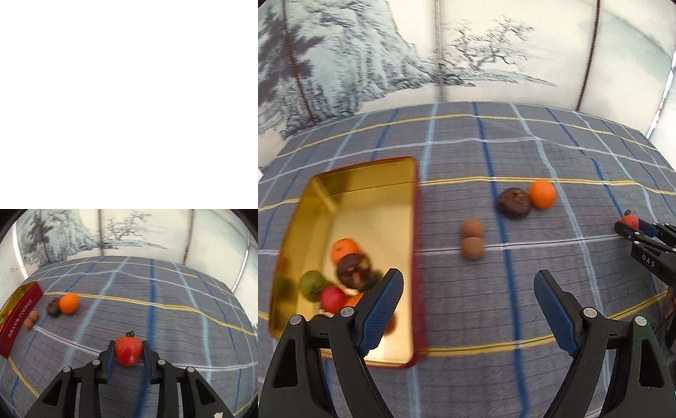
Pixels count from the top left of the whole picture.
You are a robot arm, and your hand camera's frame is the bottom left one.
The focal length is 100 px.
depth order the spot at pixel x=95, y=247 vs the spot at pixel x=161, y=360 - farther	the spot at pixel x=95, y=247
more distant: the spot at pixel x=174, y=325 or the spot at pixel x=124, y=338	the spot at pixel x=174, y=325
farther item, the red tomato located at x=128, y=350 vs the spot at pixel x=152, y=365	the red tomato located at x=128, y=350
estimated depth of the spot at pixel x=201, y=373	9.5 centimeters
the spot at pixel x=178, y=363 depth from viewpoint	10.9 centimeters
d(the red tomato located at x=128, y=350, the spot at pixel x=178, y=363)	7.3 centimeters
